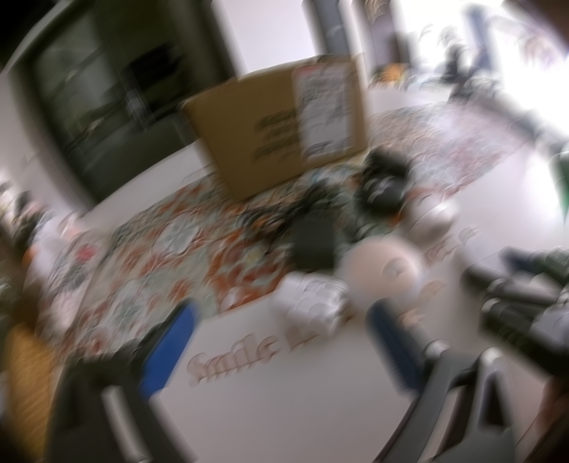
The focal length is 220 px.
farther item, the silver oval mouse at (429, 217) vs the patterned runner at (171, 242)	The patterned runner
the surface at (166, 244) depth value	28.4 centimeters
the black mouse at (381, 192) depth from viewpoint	20.4 centimeters
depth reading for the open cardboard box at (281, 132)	24.0 centimeters
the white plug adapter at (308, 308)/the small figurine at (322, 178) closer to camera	The white plug adapter
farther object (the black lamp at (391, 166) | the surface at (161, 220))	The surface at (161, 220)
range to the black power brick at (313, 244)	18.2 centimeters
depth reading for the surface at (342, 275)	16.0 centimeters
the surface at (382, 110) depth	43.4 centimeters
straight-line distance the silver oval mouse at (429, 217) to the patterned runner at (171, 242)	31.5 centimeters
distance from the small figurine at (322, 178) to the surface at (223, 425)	27.3 centimeters
